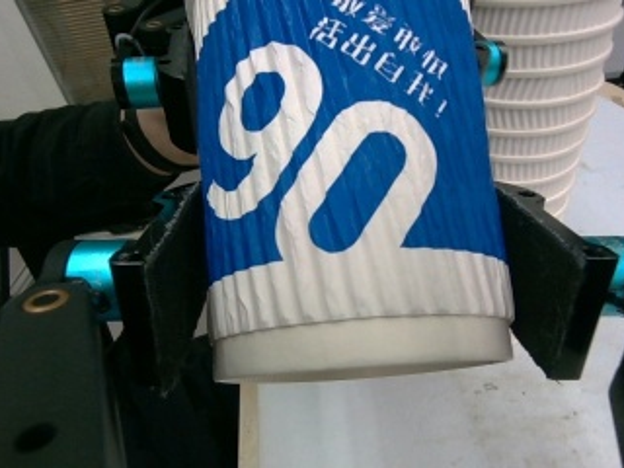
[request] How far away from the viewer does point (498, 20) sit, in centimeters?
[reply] 18.3 cm
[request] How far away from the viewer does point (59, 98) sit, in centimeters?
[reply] 244.7 cm
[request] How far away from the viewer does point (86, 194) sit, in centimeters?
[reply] 30.8 cm
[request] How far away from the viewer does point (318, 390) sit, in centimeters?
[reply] 30.6 cm
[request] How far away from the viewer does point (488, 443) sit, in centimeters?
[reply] 26.2 cm
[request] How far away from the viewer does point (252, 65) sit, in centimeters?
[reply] 8.2 cm
